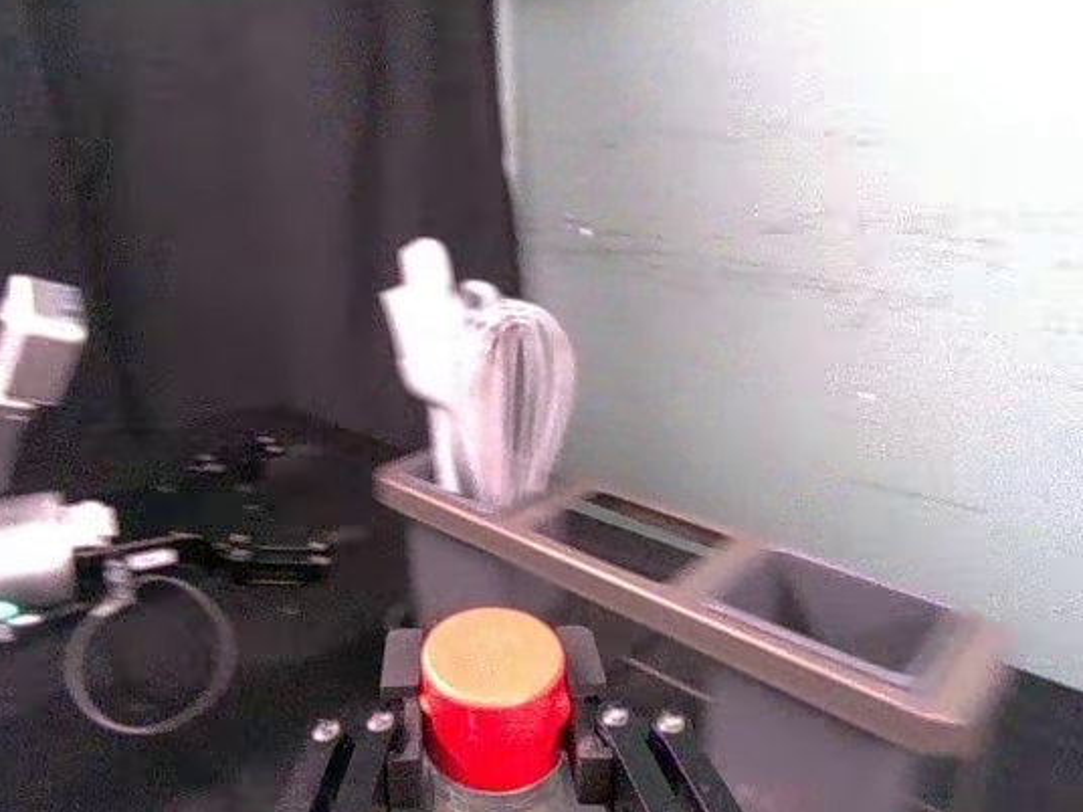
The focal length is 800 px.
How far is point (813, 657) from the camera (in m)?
0.23
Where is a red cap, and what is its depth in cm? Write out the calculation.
Position in the image: (498, 705)
Edges: (495, 609), (495, 790)
Size in pixels = 790 - 609 = 181 px
Physical size ≈ 3.0 cm
Depth = focal length * physical size / size in pixels = 800 * 3.0 / 181 = 13.3 cm
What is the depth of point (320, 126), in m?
0.88
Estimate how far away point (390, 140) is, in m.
0.92
